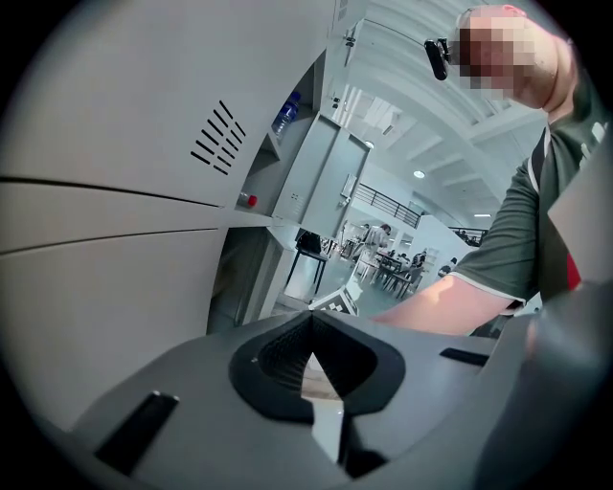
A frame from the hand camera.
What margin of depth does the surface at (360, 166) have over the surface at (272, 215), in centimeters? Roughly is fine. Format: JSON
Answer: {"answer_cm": 7}
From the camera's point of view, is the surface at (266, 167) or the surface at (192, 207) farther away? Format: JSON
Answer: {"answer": "surface at (266, 167)"}
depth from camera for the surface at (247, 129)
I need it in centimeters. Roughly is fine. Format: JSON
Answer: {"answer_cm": 15}
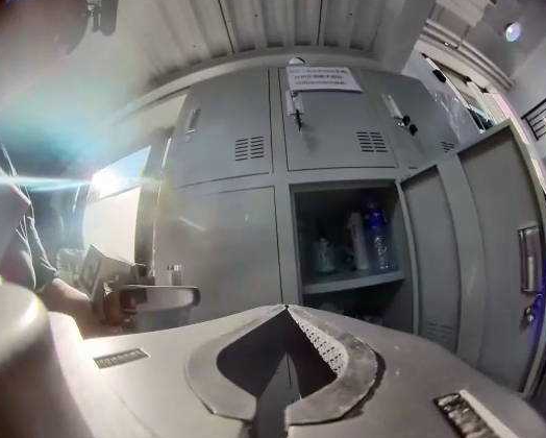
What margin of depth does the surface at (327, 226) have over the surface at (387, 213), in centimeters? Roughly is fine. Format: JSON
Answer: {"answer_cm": 16}
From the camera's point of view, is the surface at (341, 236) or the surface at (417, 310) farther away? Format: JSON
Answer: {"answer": "surface at (341, 236)"}
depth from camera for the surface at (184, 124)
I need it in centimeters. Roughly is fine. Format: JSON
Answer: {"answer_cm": 41}
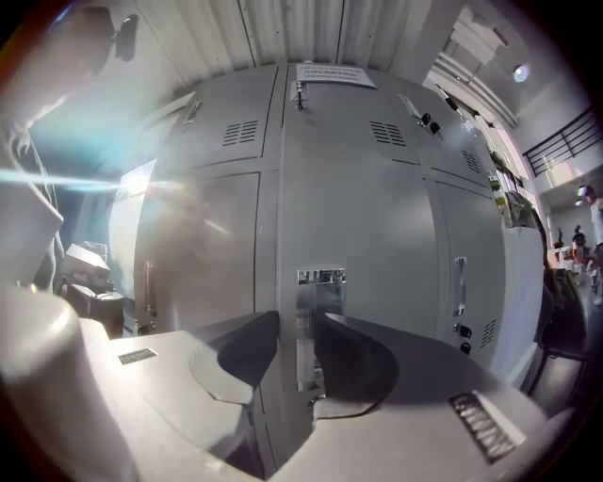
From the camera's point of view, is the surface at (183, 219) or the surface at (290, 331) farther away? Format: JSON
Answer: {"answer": "surface at (183, 219)"}
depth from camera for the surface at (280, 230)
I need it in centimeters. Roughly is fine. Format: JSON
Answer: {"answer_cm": 20}
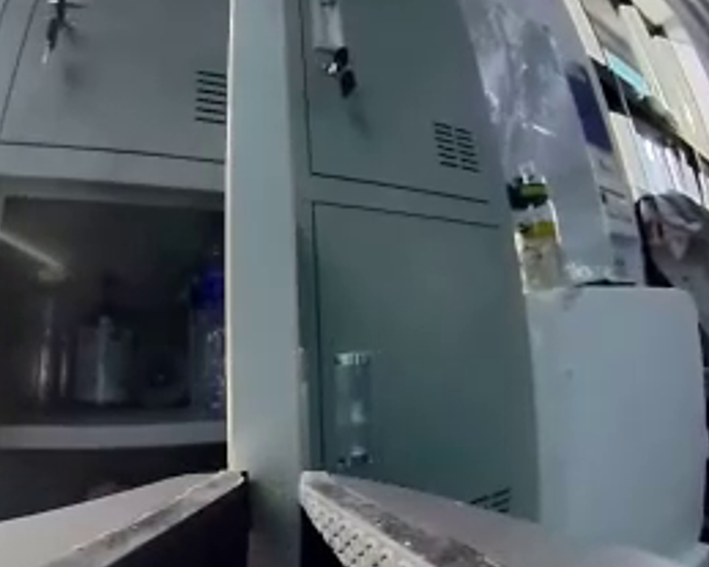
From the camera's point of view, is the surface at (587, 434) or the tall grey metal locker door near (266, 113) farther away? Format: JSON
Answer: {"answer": "surface at (587, 434)"}
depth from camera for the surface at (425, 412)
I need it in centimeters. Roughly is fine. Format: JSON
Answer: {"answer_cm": 42}
